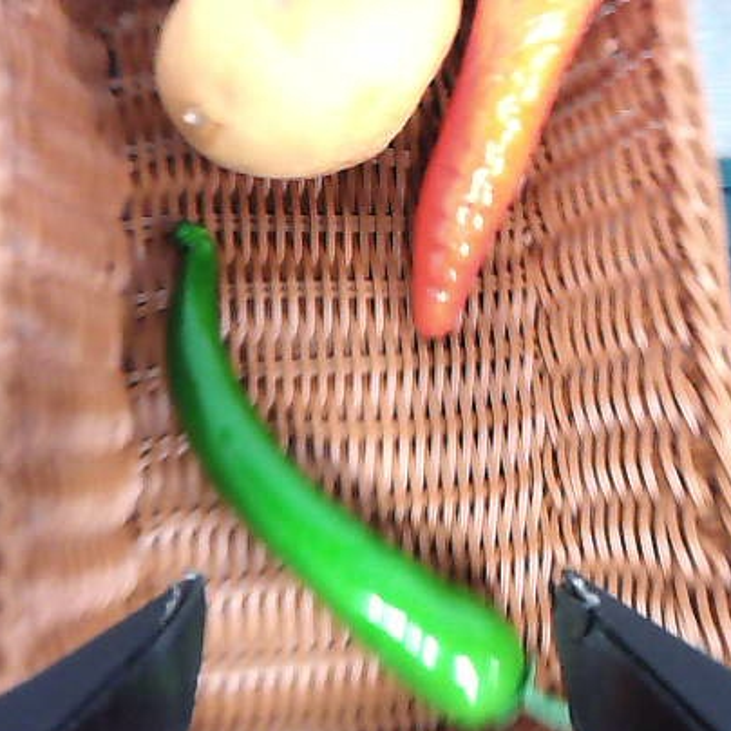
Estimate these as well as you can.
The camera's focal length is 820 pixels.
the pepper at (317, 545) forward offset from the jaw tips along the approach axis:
0.078 m
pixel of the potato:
(301, 76)
